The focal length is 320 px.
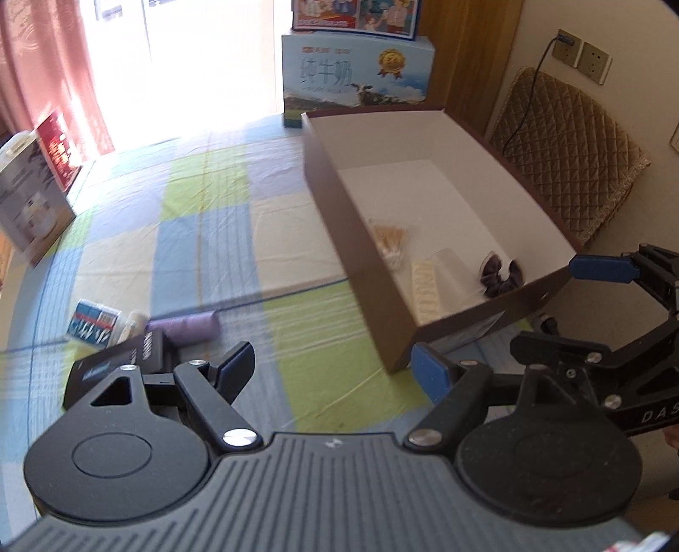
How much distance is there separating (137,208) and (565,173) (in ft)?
2.935

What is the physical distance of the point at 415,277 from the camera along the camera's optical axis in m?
0.335

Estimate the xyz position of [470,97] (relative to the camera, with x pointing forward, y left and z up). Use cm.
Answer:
(74.5, -39.2, 49.4)

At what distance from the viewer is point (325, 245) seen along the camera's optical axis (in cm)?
41.6

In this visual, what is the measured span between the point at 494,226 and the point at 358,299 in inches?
9.63

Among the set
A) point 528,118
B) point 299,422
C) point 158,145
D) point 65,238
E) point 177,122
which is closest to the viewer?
point 299,422

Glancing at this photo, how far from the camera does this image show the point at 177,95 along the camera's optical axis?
1.319 metres

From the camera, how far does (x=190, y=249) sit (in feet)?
1.315

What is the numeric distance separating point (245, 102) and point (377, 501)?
5.927 ft

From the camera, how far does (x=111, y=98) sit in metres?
1.026

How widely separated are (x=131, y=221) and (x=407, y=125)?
0.471 meters

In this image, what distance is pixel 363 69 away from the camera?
47.5 cm

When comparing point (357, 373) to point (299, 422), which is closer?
point (299, 422)

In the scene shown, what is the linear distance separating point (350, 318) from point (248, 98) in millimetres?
1575

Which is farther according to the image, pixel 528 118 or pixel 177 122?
pixel 177 122

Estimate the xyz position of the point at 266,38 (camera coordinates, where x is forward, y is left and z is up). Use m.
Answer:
(1.231, 0.331, 1.145)

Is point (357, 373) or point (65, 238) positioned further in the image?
point (65, 238)

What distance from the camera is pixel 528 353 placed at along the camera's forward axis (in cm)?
13.4

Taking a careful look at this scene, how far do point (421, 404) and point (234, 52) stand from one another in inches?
65.42

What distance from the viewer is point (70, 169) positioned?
1.526ft

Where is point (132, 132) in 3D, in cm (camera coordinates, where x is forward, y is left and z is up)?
(125.7, 101.7, 69.8)

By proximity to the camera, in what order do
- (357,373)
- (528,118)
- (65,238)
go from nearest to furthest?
(357,373), (65,238), (528,118)

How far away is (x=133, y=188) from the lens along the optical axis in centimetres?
47.3
